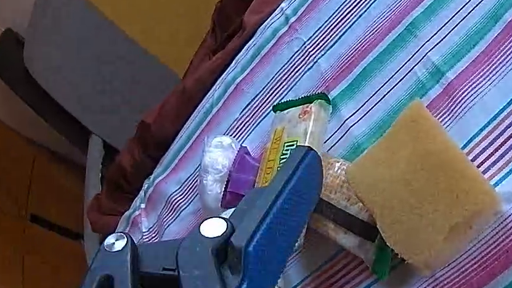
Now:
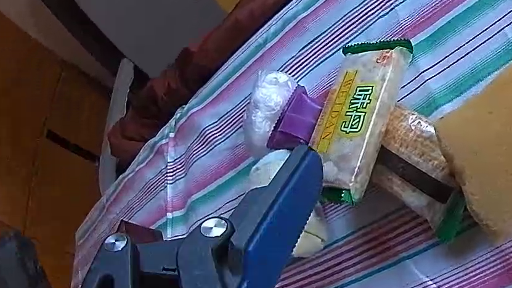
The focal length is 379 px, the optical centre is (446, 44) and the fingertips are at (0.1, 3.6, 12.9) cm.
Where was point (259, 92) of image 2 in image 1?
[207, 157]
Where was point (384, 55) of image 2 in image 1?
[304, 110]
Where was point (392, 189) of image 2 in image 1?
[328, 233]
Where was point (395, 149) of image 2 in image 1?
[326, 196]
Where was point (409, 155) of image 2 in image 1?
[338, 200]
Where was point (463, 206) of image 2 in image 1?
[386, 243]
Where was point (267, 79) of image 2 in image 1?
[212, 143]
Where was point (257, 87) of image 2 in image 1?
[205, 152]
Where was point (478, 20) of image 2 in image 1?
[390, 63]
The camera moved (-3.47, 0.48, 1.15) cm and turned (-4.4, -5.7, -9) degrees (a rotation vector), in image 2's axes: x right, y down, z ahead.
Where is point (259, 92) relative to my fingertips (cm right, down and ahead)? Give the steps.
In image 1: (207, 157)
Lens distortion: too large to triangulate
Depth ≈ 27.3 cm
Right of the camera ≈ -14.8 cm
Down from the camera ≈ 3.8 cm
From the fingertips = (right, down, depth) − fingertips = (-14.8, 3.8, 27.3) − (0.1, 3.6, 12.9) = (-14.9, 0.2, 14.4) cm
Would the fingertips close on that exact spot? no
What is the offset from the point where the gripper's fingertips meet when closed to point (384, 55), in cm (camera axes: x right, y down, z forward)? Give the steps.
In image 1: (304, 110)
Lens distortion: too large to triangulate
Depth ≈ 23.5 cm
Right of the camera = (x − centre x) × depth / focal length = (384 − 446) × 23.5 / 379 = -3.8 cm
Down from the camera = (y − centre y) × depth / focal length = (55 − 44) × 23.5 / 379 = 0.7 cm
From the fingertips = (right, down, depth) − fingertips = (-3.8, 0.7, 23.5) − (0.1, 3.6, 12.9) = (-3.9, -2.9, 10.6) cm
Would the fingertips close on that exact spot? no
